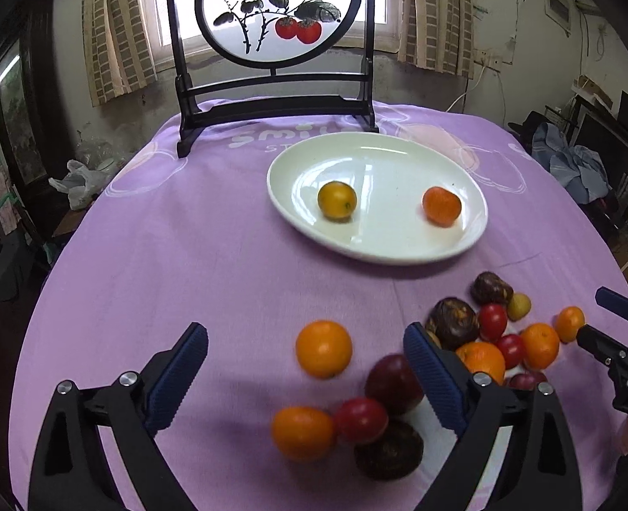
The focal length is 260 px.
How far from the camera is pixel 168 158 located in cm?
38.1

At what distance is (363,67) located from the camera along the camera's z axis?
1.186 ft

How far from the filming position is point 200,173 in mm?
328

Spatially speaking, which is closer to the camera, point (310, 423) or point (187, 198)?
point (310, 423)

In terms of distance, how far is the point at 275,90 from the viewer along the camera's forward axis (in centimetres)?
90.1

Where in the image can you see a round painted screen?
(273, 21)

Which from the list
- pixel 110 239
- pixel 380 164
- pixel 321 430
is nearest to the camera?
pixel 321 430

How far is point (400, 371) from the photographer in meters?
0.132

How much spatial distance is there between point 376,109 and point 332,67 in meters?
0.556

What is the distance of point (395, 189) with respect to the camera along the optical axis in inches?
11.72

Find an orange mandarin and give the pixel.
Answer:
(442, 205)

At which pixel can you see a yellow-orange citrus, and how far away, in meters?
[336,201], 0.235 meters

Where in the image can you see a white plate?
(471, 236)

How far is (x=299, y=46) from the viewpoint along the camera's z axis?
31.8 centimetres

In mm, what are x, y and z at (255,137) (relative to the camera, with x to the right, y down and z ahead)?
(-99, -204, 402)

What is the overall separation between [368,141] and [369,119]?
0.086m

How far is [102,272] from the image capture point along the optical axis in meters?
0.209

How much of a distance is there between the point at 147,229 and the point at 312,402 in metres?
0.252

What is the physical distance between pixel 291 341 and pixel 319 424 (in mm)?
71

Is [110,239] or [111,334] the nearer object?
[111,334]

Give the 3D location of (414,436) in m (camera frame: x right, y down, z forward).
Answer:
(0.061, 0.107, 0.117)

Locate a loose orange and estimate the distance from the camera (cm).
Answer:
[323, 349], 14.7 cm
